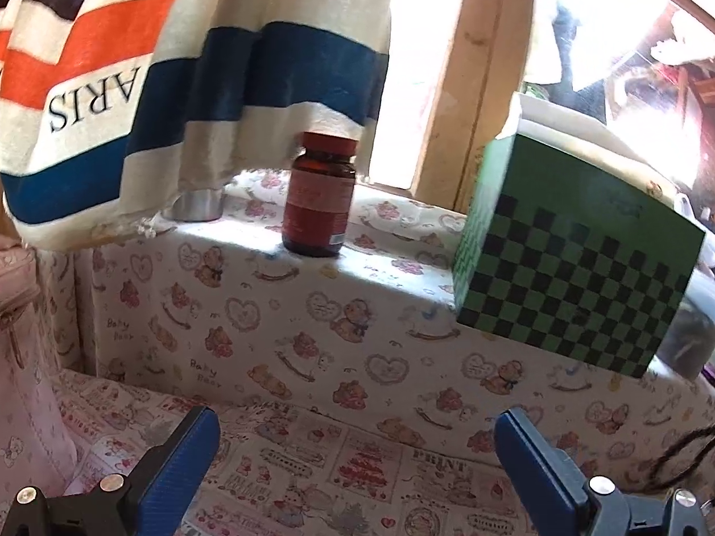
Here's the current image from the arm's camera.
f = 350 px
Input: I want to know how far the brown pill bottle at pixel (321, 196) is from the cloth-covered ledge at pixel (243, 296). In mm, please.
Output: Approximately 105 millimeters
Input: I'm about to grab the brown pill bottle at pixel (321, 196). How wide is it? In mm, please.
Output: Approximately 52 millimeters
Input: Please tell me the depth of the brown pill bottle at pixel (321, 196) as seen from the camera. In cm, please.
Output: Approximately 26.4 centimeters
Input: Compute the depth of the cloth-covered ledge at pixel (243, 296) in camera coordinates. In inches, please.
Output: Approximately 11.3 inches
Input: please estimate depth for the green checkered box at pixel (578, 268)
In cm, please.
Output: Approximately 19.2 centimeters
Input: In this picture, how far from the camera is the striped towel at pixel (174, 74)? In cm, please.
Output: Approximately 16.5 centimeters
